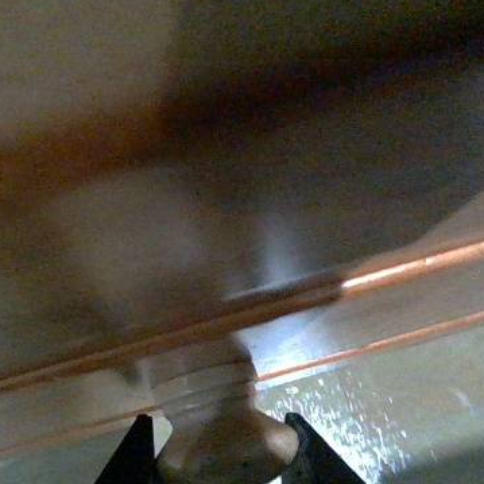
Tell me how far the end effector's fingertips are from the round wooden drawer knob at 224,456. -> roughly 2 centimetres
